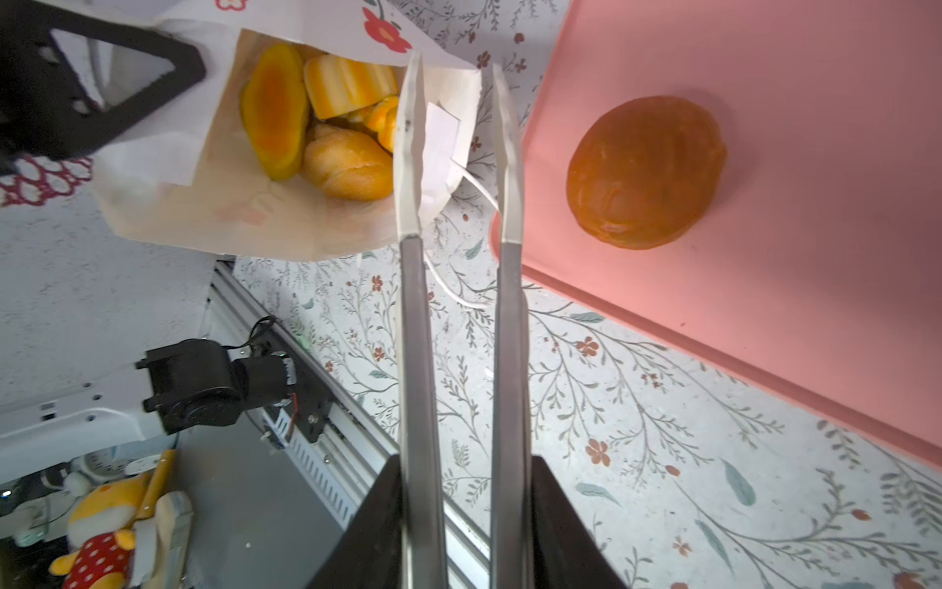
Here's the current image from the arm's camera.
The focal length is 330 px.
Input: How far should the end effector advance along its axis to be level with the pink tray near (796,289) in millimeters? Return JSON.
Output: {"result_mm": 110}
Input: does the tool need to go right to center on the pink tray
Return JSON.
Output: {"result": true}
